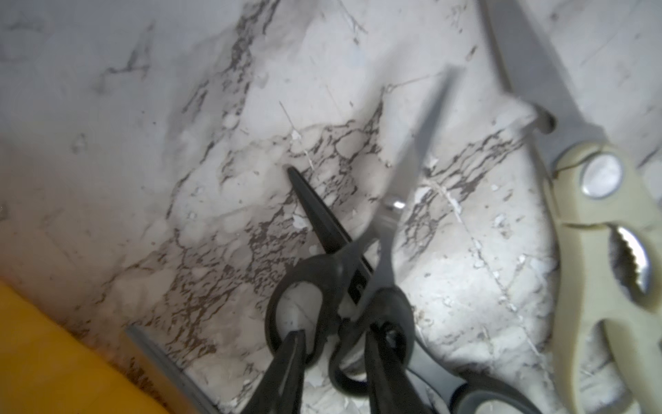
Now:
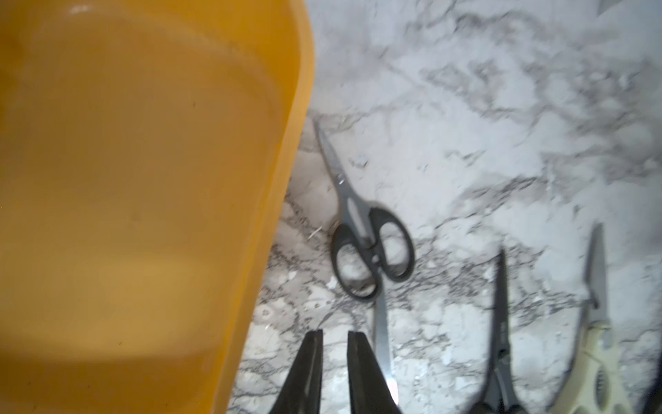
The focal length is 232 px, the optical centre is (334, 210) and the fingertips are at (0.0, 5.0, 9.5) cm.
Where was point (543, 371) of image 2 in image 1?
[503, 296]
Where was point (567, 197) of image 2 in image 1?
out of view
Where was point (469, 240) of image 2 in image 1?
[233, 192]
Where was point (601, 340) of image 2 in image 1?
[585, 186]
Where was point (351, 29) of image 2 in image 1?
out of view
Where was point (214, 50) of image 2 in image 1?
out of view
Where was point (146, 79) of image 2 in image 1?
out of view
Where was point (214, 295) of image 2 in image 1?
out of view
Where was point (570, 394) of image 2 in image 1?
[572, 308]
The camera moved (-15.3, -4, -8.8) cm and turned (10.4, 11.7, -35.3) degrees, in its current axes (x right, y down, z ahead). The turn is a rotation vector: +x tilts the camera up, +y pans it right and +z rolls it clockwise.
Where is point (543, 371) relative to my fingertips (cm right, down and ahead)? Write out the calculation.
Match in image 1: (503, 296)
Lens distortion: small
Without the rotation = (503, 296) rotated by (-10.4, -11.7, 35.3) degrees = (366, 408)
Parallax in x = 366 - 543 = -177 px
Pixels from centre = 366 - 334 = 32 px
Depth = (focal length · move right - pixels from centre · move ahead) / parallax = (232 · (-15.3) - 32 · (-8.8)) / (-177) = (-3549.6 - (-281.6)) / (-177) = -3268 / (-177) = 18.5 cm
Right of the camera ≈ 16.7 cm
Down from the camera ≈ 12.0 cm
Offset = (right, down, depth) - fingertips = (16.7, 12.0, 18.5) - (0.0, 5.0, 9.5) = (16.7, 7.0, 9.0) cm
Between the fingers? no
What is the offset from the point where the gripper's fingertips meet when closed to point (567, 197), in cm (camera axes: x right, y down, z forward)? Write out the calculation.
Match in image 1: out of view, so can't triangulate
Estimated depth ≈ 18.9 cm
Right of the camera = (x - centre x) · depth / focal length = (567 - 334) · 18.9 / 232 = 19.0 cm
Down from the camera = (y - centre y) · depth / focal length = (197 - 210) · 18.9 / 232 = -1.1 cm
Offset = (right, down, depth) - fingertips = (19.0, -1.1, 18.9) - (0.0, 5.0, 9.5) = (19.0, -6.1, 9.4) cm
Between the fingers? no
